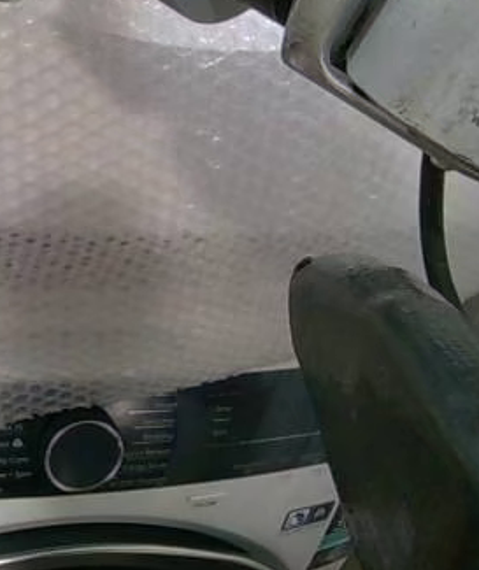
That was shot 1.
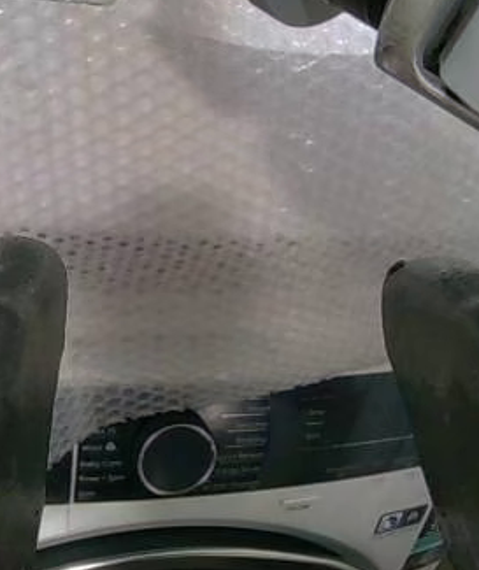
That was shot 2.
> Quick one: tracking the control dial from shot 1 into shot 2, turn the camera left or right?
right
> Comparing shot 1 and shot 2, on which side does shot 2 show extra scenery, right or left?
left
